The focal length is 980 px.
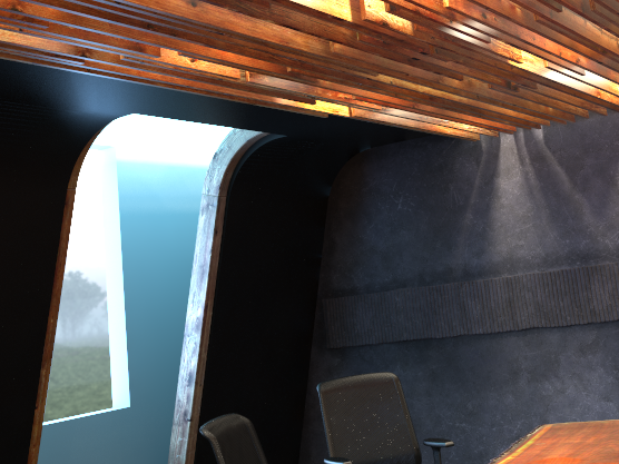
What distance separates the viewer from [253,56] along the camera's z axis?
4.82 m

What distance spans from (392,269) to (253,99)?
142 inches

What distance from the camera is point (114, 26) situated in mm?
4203

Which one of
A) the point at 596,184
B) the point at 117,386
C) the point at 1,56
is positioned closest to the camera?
the point at 1,56

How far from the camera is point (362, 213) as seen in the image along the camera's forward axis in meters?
9.30

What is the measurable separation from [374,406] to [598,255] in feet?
8.85

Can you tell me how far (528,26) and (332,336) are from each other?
515 centimetres

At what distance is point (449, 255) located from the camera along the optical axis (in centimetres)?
882

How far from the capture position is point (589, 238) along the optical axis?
8108 millimetres

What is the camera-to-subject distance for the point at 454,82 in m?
6.12

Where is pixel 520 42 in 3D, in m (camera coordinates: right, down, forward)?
(1.16, -1.03, 5.26)

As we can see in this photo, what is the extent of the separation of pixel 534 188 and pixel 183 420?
3460mm

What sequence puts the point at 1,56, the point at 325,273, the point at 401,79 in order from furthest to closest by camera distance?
the point at 325,273, the point at 401,79, the point at 1,56

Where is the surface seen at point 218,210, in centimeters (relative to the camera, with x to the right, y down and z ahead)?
(-74, -18, 818)

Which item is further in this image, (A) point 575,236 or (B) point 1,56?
(A) point 575,236

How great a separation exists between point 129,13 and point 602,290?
529 centimetres

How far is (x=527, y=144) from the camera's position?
8392 millimetres

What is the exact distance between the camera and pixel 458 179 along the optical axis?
8.75m

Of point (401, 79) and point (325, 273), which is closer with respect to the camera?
point (401, 79)

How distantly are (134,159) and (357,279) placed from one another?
7.72ft

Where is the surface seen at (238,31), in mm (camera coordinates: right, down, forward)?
(-324, -900, 4370)

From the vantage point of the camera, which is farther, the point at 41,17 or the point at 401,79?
the point at 401,79

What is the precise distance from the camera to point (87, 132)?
6.56 m
